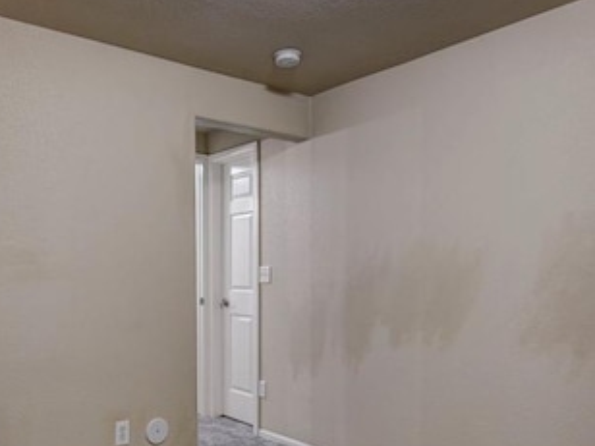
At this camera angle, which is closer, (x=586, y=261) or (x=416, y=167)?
(x=586, y=261)

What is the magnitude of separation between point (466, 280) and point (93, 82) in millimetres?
2125

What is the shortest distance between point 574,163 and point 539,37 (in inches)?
23.8

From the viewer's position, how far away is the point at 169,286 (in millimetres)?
3016

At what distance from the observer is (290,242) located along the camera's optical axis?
3905 mm

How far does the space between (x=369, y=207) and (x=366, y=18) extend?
1.10m

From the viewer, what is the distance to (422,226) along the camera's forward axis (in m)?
3.20

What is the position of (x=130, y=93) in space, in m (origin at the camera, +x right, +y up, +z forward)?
(-0.89, 0.67, 2.95)

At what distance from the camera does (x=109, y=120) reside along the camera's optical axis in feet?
9.36

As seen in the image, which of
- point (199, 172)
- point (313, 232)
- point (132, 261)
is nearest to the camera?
point (132, 261)

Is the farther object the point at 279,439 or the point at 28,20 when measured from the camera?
the point at 279,439

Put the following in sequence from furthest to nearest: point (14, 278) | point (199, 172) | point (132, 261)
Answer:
point (199, 172)
point (132, 261)
point (14, 278)

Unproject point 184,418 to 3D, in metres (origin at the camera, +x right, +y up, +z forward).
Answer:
(-0.63, -1.09, 3.01)

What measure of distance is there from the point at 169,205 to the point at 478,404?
6.16 feet

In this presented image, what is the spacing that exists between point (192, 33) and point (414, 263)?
1.66 metres

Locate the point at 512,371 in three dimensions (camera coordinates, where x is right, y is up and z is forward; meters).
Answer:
(0.99, -0.71, 2.80)

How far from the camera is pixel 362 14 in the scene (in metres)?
2.73

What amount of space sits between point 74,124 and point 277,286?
6.00 ft

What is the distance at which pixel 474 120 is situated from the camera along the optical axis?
10.0 ft

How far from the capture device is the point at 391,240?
3.33 m

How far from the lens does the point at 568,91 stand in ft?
8.98

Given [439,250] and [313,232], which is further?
[313,232]

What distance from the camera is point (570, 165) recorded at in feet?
8.87
